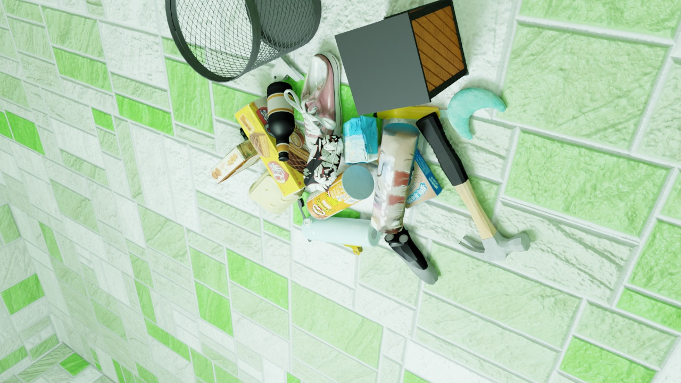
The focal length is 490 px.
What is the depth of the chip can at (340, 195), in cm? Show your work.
Edge pixels: (311, 215), (370, 172)
Actual span across the line of sight ≈ 16.6 cm
Apparent span = √((370 - 311)² + (215 - 172)²) = 73 px
Depth = focal length · actual span / apparent span = 490 · 16.6 / 73 = 111.4 cm
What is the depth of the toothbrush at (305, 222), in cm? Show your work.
Edge pixels: (297, 201), (311, 240)
Actual span across the line of sight ≈ 10.9 cm
Apparent span = √((311 - 297)² + (240 - 201)²) = 41 px
Depth = focal length · actual span / apparent span = 490 · 10.9 / 41 = 130.3 cm
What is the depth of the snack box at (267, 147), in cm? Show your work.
Edge pixels: (248, 103), (291, 194)
Actual span across the line of sight ≈ 23.8 cm
Apparent span = √((291 - 248)² + (194 - 103)²) = 101 px
Depth = focal length · actual span / apparent span = 490 · 23.8 / 101 = 115.5 cm
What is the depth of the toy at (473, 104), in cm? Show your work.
Edge pixels: (453, 128), (494, 93)
Actual span across the line of sight ≈ 10.0 cm
Apparent span = √((494 - 453)² + (128 - 93)²) = 54 px
Depth = focal length · actual span / apparent span = 490 · 10.0 / 54 = 90.7 cm
